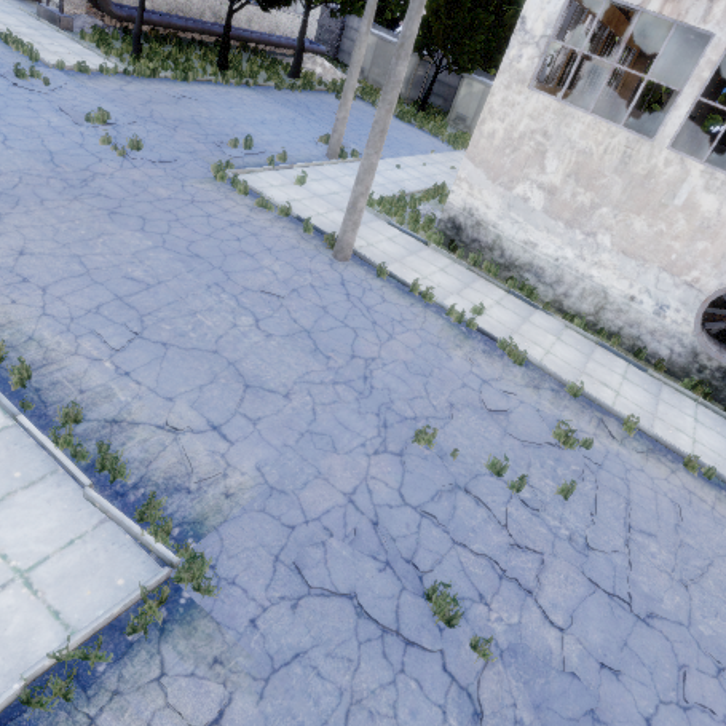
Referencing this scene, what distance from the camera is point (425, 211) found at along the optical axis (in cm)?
1822

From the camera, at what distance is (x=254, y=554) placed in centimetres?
696

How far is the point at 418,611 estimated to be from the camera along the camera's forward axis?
6.90m

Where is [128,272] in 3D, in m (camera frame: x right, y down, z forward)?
(-4.70, -1.90, 10.75)

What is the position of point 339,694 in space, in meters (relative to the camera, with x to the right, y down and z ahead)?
(-0.22, 3.58, 6.00)

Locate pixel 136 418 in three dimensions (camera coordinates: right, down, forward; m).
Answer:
(-3.31, 0.78, 8.07)

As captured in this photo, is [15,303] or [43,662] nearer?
[43,662]

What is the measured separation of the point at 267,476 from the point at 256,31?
1338 inches

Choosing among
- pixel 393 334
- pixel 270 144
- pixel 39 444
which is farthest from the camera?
pixel 270 144

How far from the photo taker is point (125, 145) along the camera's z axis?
50.6 feet

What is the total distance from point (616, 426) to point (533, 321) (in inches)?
160

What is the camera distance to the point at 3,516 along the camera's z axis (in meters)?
6.55

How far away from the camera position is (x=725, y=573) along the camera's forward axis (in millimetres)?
8856

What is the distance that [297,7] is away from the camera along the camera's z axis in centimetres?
3702

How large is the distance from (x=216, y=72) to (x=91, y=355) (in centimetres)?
2194

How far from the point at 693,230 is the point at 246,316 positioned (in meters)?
11.4

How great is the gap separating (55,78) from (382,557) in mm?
19680

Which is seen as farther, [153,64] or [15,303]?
[153,64]

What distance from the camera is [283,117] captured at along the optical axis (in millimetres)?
22928

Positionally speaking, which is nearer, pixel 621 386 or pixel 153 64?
pixel 621 386

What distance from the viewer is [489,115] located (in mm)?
14171

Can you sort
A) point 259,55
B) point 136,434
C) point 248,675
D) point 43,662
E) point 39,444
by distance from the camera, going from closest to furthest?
point 43,662, point 248,675, point 39,444, point 136,434, point 259,55

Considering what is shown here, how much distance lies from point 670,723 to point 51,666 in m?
7.22
